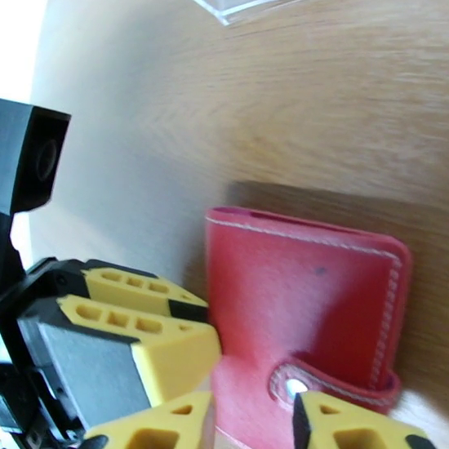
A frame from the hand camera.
### lateral delta fingertips to the red card holder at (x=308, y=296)
I need it in centimeters. No need to be exact.
1 cm right

### in gripper frame, up/down to the red card holder (centimeters)? No need to be exact.
2 cm up

### What is the forward (approach-axis) distance from the jaw tips to the red card holder (centimeters)? No need to be exact.
Roughly 2 cm

